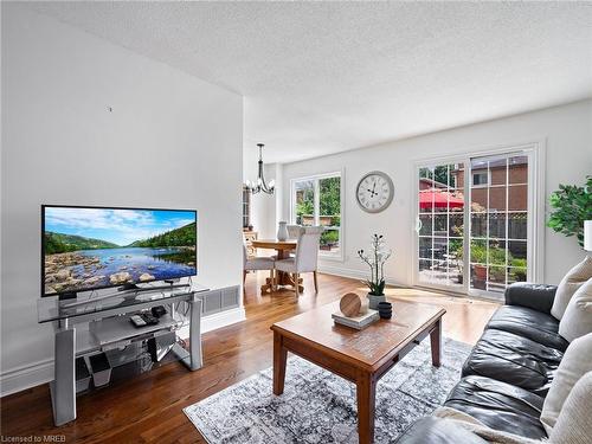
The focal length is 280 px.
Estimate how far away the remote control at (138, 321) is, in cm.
191.7
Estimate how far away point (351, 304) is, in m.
1.755
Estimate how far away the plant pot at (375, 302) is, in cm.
197.8
